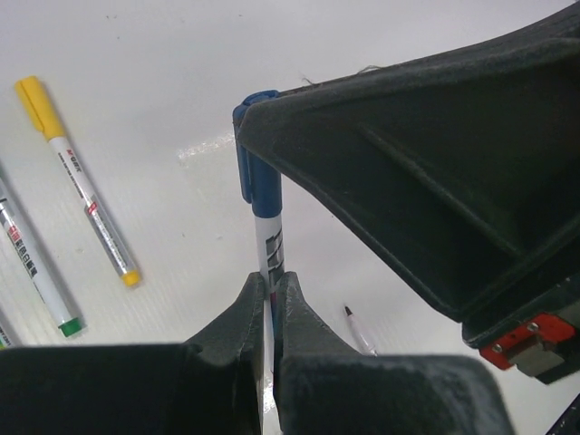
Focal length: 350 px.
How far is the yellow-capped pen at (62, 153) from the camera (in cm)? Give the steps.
Actual size ≈ 13.7 cm
Edge pixels: (24, 79), (130, 285)
Size in pixels = √((130 − 24)² + (285 − 79)²) = 232 px
Depth = focal length × actual size / size in pixels = 350 × 13.7 / 232 = 20.7 cm
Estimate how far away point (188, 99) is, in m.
0.252
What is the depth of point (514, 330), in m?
0.077
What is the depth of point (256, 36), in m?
0.281
